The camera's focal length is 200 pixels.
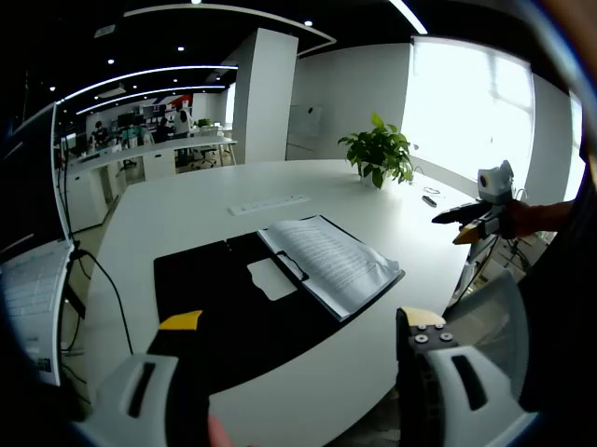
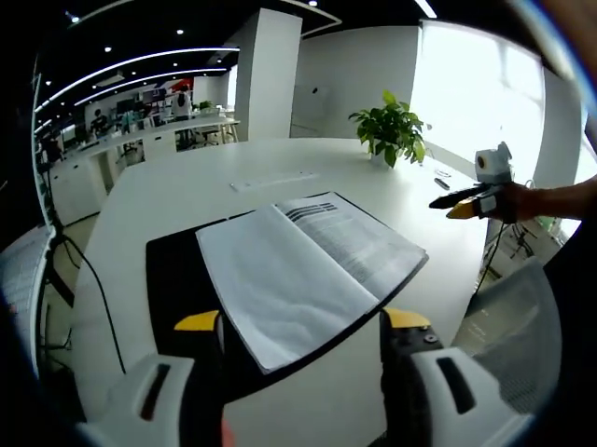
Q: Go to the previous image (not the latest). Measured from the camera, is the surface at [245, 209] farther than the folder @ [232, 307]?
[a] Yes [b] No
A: a
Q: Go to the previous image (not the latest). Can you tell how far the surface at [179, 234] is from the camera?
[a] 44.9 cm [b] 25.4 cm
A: a
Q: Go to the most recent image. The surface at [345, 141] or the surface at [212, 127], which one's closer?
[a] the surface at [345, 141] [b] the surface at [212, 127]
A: a
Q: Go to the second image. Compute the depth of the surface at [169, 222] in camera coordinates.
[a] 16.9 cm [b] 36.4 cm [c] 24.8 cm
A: b
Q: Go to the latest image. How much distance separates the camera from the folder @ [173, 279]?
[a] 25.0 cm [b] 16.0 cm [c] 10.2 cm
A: a
